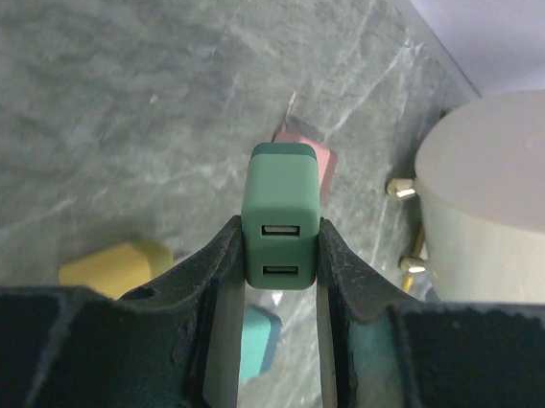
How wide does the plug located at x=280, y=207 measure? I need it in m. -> That'd be about 0.025 m.
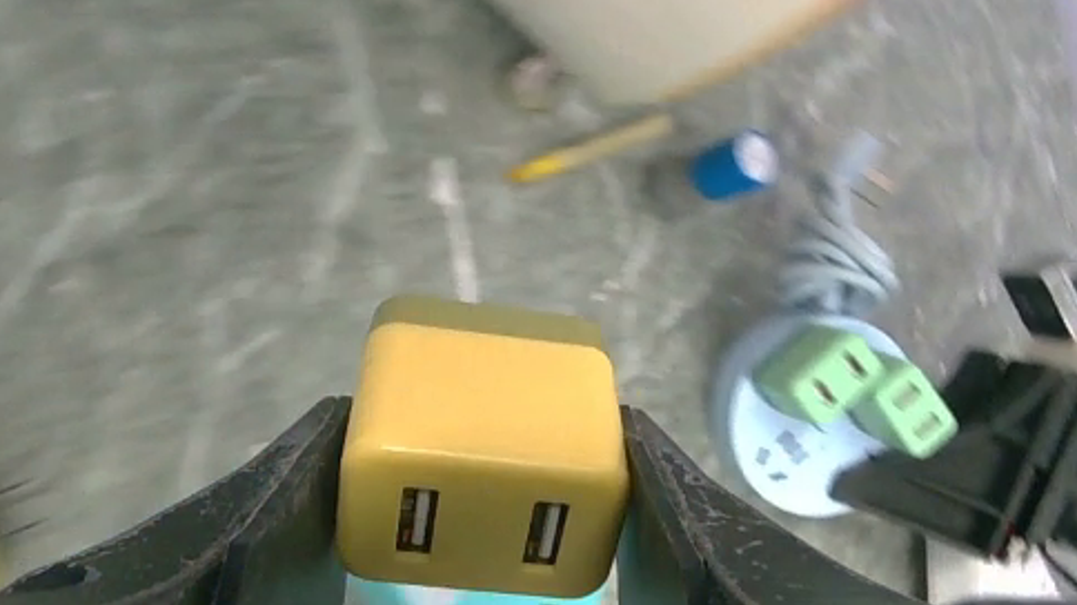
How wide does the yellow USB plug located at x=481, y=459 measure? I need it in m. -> That'd be about 0.038 m.
